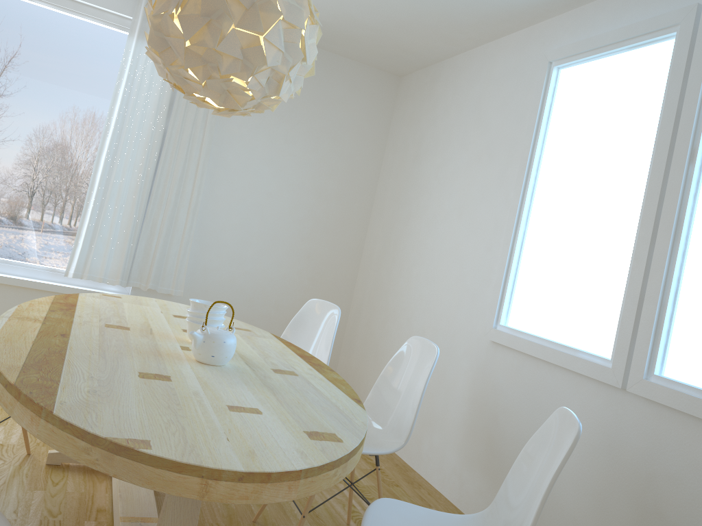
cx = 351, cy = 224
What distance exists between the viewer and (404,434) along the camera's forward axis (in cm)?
238

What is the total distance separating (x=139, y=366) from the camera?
181 centimetres

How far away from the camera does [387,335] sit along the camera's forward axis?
169 inches

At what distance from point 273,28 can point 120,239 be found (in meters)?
2.65

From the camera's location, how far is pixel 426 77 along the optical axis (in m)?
4.63

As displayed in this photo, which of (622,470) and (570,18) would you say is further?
(570,18)

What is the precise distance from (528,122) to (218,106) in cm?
188

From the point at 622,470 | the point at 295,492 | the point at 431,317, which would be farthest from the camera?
the point at 431,317

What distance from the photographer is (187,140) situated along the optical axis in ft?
14.3

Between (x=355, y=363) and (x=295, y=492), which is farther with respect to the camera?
(x=355, y=363)

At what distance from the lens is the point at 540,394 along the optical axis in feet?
9.27

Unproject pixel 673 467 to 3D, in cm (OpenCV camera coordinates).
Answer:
(115, 86, 216)

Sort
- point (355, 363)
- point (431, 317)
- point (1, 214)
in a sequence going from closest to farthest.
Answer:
point (431, 317) < point (1, 214) < point (355, 363)

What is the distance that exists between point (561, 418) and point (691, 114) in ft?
4.52

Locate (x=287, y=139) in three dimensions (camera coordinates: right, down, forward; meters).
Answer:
(-0.49, -0.66, 4.71)

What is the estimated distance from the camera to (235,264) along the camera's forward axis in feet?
15.1

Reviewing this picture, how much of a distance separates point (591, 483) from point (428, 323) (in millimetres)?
1529

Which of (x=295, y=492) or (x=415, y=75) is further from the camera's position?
(x=415, y=75)

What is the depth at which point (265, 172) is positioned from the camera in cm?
466

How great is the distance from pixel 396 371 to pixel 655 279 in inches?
43.9

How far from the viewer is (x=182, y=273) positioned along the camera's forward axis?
438cm

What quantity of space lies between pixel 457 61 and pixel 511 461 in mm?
2644

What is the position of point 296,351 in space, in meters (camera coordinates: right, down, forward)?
(-0.23, 0.54, 2.61)
